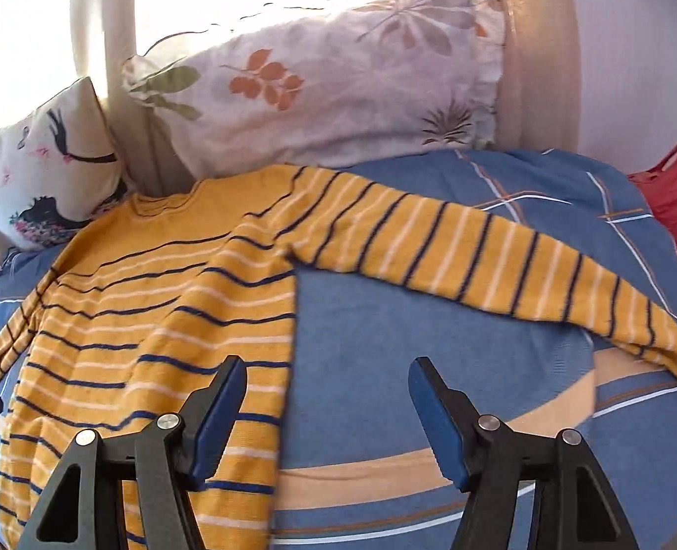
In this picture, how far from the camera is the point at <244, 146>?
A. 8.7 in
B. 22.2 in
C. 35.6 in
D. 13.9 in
D
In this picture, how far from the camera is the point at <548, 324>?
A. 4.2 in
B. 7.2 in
B
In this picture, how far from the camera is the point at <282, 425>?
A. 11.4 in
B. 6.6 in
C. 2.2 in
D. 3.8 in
B
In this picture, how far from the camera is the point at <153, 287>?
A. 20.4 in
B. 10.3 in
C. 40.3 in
B
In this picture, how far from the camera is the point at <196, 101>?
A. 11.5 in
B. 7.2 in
A
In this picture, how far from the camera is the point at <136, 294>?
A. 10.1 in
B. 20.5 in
A
